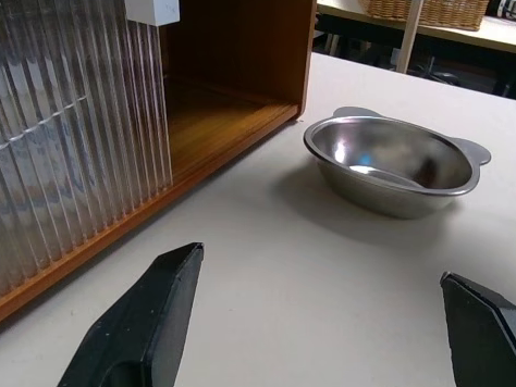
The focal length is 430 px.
Give me the width of the steel bowl located at x=392, y=166, please. In centimetres, please. Digits only. -> 13.4
